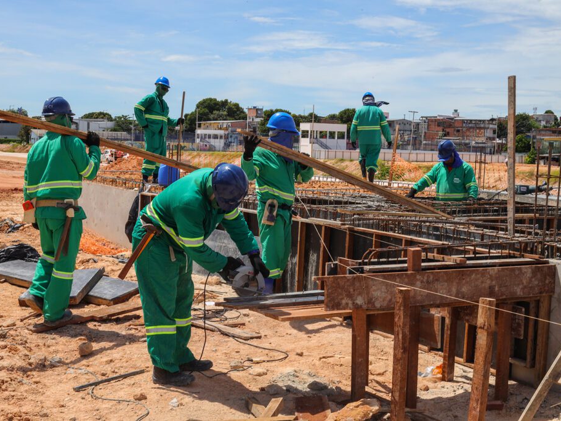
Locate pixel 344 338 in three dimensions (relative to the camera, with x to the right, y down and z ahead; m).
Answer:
(0.77, 1.54, 7.67)

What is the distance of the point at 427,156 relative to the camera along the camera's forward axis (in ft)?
154

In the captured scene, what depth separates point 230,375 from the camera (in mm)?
6440

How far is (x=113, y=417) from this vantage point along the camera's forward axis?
5382 mm

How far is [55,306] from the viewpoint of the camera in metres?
7.57

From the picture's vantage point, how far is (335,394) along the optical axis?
6.06 metres

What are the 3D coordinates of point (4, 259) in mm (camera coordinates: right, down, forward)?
(-4705, 828, 10740)

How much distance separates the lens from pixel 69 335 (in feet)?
24.8

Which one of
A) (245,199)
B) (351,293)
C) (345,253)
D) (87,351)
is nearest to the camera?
(351,293)

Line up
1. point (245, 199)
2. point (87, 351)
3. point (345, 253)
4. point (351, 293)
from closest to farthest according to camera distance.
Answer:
point (351, 293), point (87, 351), point (345, 253), point (245, 199)

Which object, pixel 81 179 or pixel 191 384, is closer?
pixel 191 384

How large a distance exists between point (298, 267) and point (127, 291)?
2.52 meters

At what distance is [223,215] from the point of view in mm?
6006

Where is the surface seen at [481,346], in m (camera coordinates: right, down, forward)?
(1.58, 1.07, 4.99)

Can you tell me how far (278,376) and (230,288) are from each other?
4.09 meters

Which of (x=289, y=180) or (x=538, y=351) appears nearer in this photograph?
(x=538, y=351)

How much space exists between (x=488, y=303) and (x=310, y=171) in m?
3.68

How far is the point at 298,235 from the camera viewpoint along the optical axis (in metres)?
9.71

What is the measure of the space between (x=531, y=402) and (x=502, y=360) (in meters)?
1.21

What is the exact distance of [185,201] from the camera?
5.49 meters

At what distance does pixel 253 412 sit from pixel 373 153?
28.1ft

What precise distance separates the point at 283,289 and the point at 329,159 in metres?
34.6

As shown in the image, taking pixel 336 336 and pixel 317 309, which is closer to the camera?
pixel 317 309
